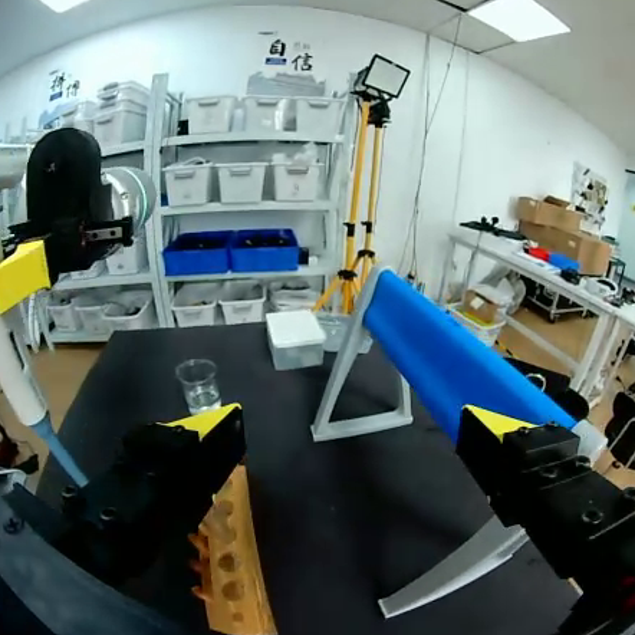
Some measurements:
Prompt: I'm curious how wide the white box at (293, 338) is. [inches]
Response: 4.4 inches

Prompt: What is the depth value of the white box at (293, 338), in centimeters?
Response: 58.0 centimeters

